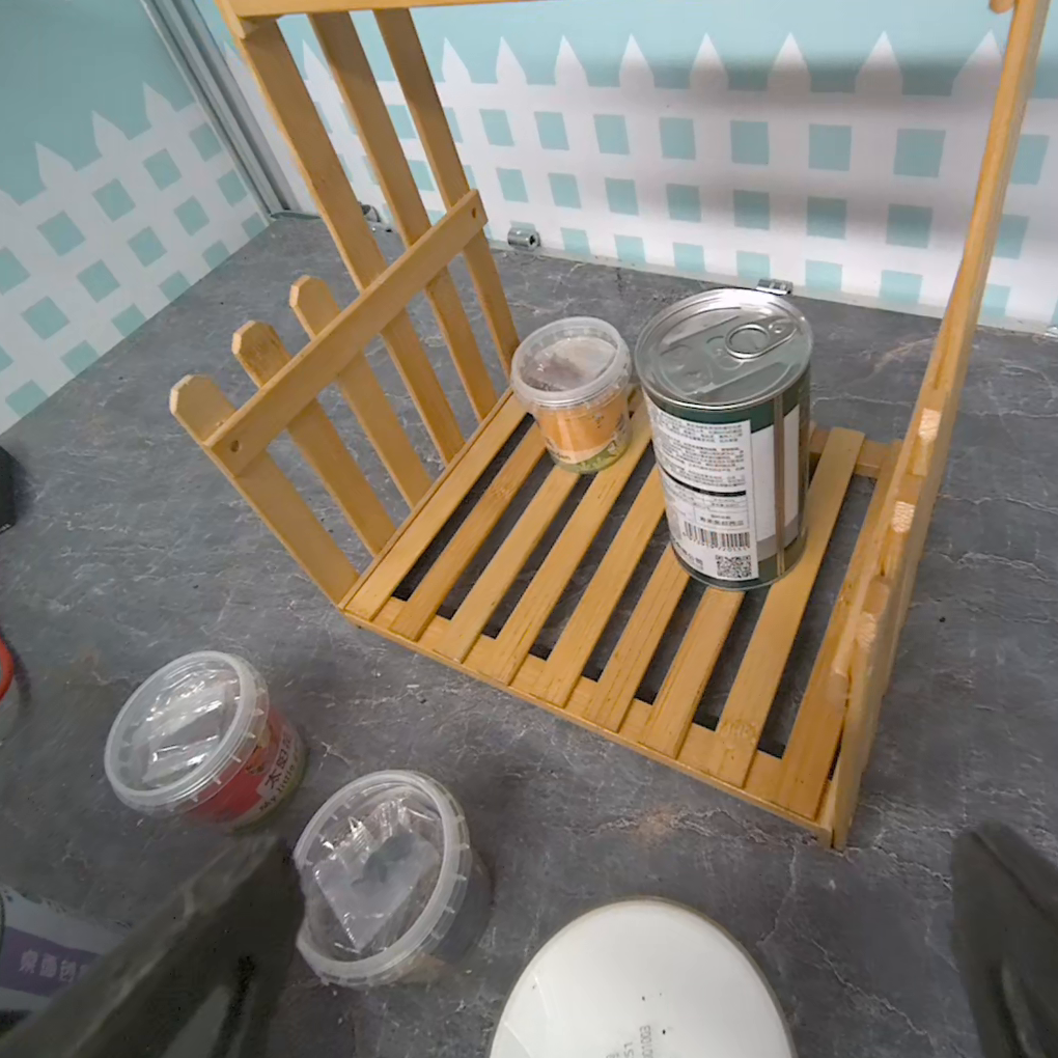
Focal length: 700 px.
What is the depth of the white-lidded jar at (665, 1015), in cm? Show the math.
Actual span ≈ 8.0 cm
Edges: (500, 1015), (784, 1015)
Span in the image = 784 - 500 = 284 px
Depth = focal length · actual span / span in the image = 700 · 8.0 / 284 = 19.7 cm
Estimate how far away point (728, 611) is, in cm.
36.4
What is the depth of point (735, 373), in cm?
29.4
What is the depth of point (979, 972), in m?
0.092
